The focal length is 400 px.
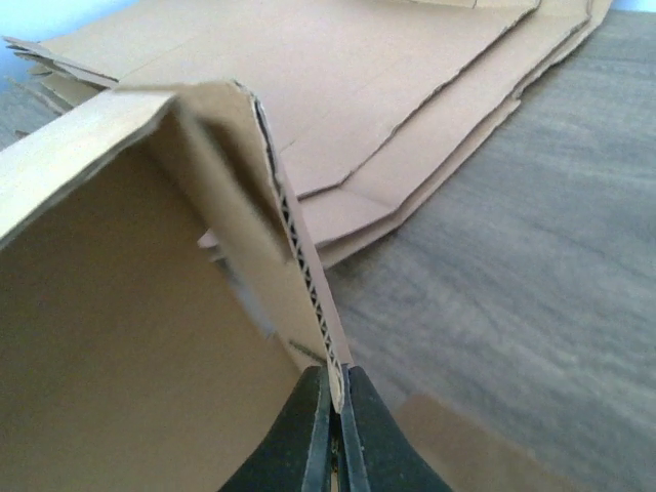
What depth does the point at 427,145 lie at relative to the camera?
0.791 ft

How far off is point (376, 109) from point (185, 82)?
0.203 m

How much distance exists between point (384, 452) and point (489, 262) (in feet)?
0.489

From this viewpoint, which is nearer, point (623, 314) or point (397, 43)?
point (623, 314)

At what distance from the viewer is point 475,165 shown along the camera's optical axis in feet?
0.770

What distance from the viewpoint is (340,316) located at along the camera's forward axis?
0.604 feet

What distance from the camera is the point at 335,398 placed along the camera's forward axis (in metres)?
0.078

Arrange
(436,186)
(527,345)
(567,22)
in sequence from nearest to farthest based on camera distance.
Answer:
(527,345) < (436,186) < (567,22)

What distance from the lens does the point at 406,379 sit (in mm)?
160

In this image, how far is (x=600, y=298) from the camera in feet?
0.546

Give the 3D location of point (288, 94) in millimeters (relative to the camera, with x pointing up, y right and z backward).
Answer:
(121, -30, -321)

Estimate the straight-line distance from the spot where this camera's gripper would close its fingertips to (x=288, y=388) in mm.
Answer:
75

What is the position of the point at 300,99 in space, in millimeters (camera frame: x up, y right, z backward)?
(113, -20, -310)

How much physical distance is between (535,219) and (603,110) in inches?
4.25

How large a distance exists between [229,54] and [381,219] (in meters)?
0.291

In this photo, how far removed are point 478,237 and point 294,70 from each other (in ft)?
0.769

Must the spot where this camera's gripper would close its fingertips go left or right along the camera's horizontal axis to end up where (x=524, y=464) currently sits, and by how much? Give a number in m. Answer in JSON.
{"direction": "right", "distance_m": 0.065}

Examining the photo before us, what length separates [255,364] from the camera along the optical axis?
0.175 meters

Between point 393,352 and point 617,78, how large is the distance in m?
0.248

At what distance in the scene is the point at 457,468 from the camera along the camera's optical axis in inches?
5.35

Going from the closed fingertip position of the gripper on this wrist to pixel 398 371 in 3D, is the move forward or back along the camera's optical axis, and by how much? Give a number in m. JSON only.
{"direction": "forward", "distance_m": 0.068}

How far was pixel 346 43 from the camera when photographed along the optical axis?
363 millimetres

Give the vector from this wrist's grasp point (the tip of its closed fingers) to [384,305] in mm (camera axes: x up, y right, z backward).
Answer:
(7, 25, -89)

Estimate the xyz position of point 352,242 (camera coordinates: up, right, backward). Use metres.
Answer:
(0.002, 0.013, -0.194)

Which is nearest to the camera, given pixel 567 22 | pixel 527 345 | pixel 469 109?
pixel 527 345

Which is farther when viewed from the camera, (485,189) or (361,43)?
(361,43)
